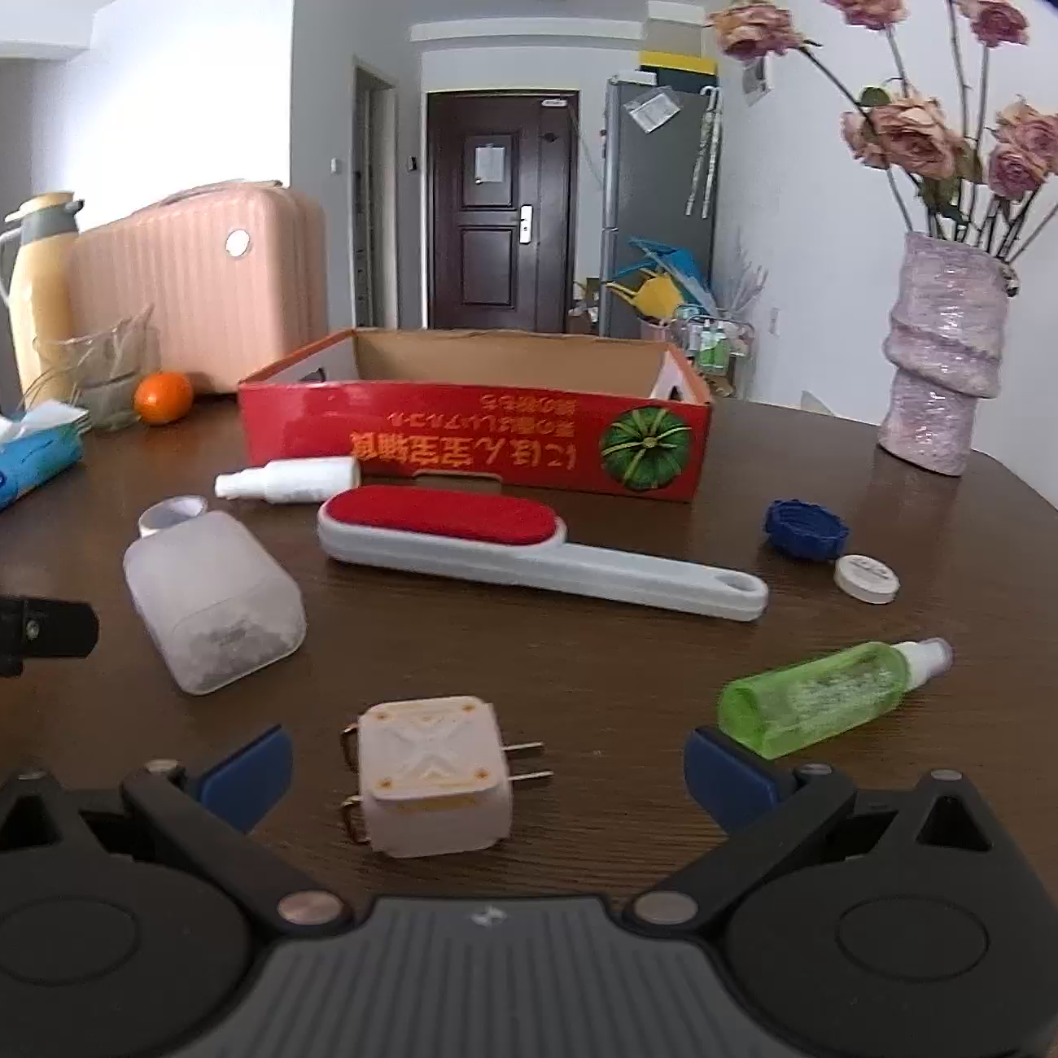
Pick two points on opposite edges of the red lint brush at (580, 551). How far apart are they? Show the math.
Real size ≈ 22.9 cm
Endpoints: (318, 513), (758, 578)
Apparent size = sqrt((758 - 318)^2 + (578 - 513)^2) = 445 px
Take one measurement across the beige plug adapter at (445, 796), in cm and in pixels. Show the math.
Real size ≈ 4.8 cm
Endpoints: (438, 698), (450, 852)
Apparent size = sqrt((450 - 438)^2 + (852 - 698)^2) = 154 px
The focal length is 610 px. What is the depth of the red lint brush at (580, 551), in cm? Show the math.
Distance from the camera = focal length * real size / apparent size = 610 * 22.9 / 445 = 31.4 cm
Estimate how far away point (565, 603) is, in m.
0.29
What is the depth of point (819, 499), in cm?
41.1
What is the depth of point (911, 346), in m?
0.46
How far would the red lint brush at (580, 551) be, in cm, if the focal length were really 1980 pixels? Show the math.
Distance from the camera = focal length * real size / apparent size = 1980 * 22.9 / 445 = 101.9 cm
